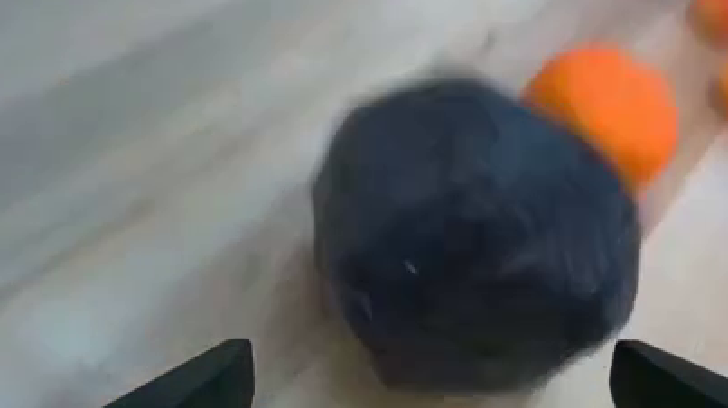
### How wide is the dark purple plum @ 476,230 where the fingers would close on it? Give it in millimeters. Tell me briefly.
A gripper closing on the dark purple plum @ 476,230 needs an opening of about 52 mm.

